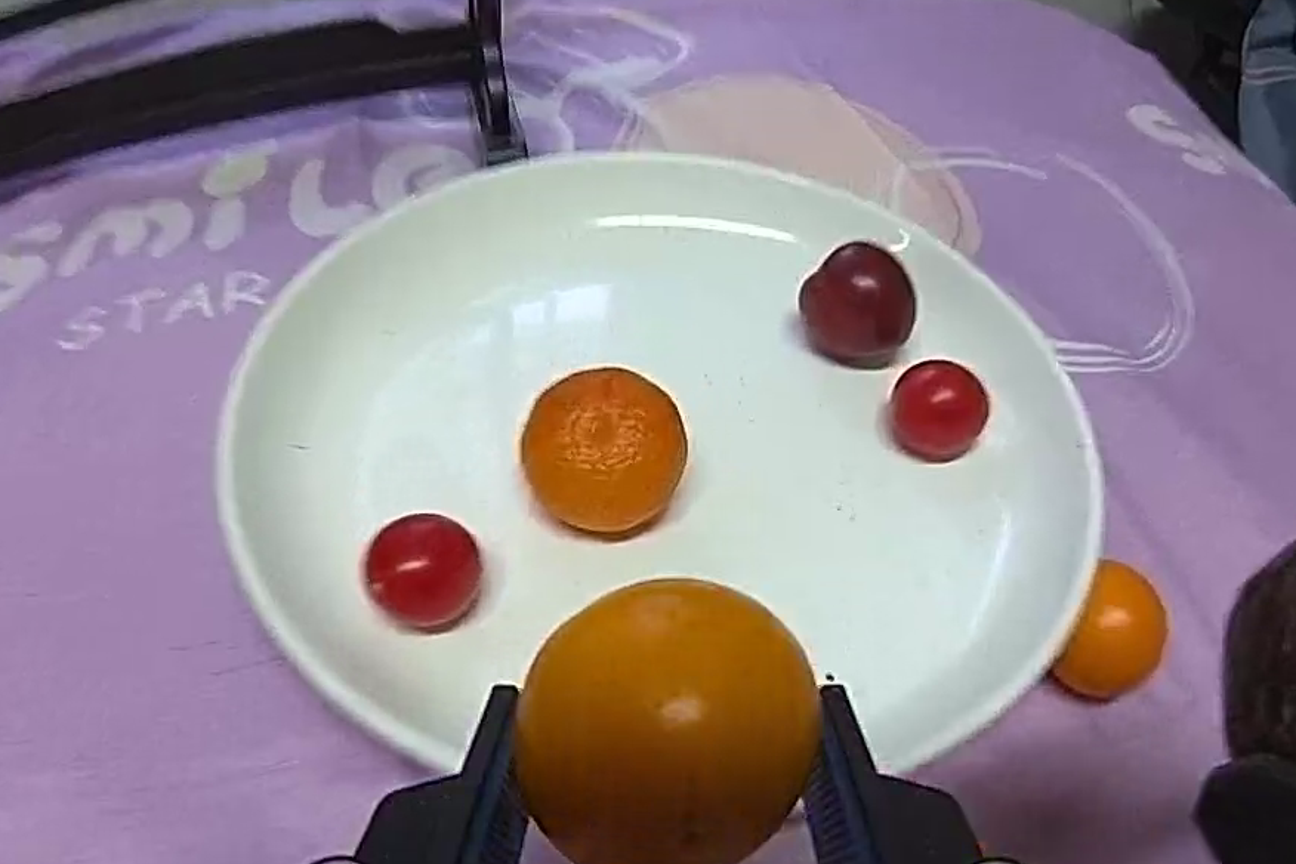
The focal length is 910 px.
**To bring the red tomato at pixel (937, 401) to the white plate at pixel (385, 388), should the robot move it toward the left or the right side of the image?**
Left

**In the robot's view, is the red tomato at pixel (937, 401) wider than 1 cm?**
Yep

